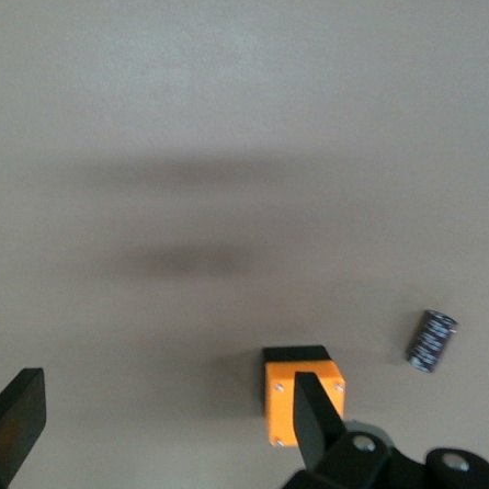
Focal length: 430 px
<question>If this photo were flipped left-to-right, on which side would the small black cylinder located at column 430, row 341 appear, left or right?
[1] left
[2] right</question>
<answer>1</answer>
<question>If a cursor moved straight across the picture from left to right, would it pass the orange cube located at column 282, row 402 before the small black cylinder located at column 430, row 341?
[1] no
[2] yes</question>
<answer>2</answer>
